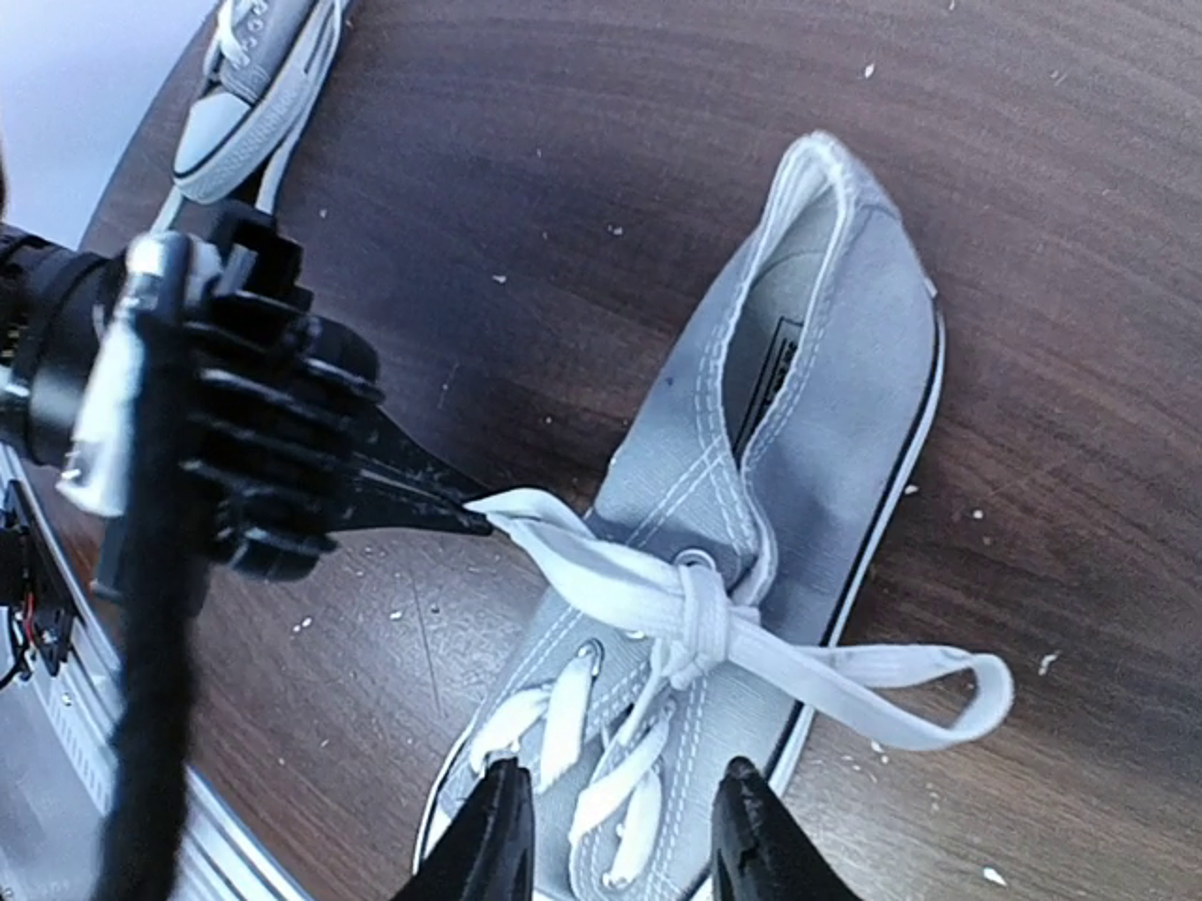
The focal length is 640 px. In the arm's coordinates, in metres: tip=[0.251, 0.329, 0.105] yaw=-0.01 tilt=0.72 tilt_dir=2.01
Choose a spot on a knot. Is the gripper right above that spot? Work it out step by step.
Knot: at (682, 657)
Where the gripper would land: (703, 719)
Error right in the picture ≈ 0.002 m
Error up in the picture ≈ 0.018 m
Picture right, in the arm's axes = (cos(yaw), sin(yaw)) = (cos(-0.01), sin(-0.01)) = (1.000, -0.010)
Picture up, in the arm's axes = (-sin(yaw), cos(yaw)) = (0.010, 1.000)
Move = error right * picture right + error up * picture up = 0.002 * (1.000, -0.010) + 0.018 * (0.010, 1.000) = (0.002, 0.018) m
Target = tip + move = (0.251, 0.329) + (0.002, 0.018) = (0.253, 0.347) m
Length of the move = sqrt(0.002^2 + 0.018^2) = 0.018 m
Lined up (within 0.02 m)? 0.018 < 0.02, so yes
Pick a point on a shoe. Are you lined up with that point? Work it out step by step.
Shoe: at (269, 57)
Where the gripper would land: (703, 719)
Error right in the picture ≈ -0.219 m
Error up in the picture ≈ 0.311 m
Picture right, in the arm's axes = (cos(yaw), sin(yaw)) = (cos(-0.01), sin(-0.01)) = (1.000, -0.010)
Picture up, in the arm's axes = (-sin(yaw), cos(yaw)) = (0.010, 1.000)
Move = error right * picture right + error up * picture up = -0.219 * (1.000, -0.010) + 0.311 * (0.010, 1.000) = (-0.216, 0.313) m
Target = tip + move = (0.251, 0.329) + (-0.216, 0.313) = (0.035, 0.642) m
Length of the move = sqrt((-0.216)^2 + 0.313^2) = 0.380 m
Lined up (within 0.02 m)? 0.380 >= 0.02, so no
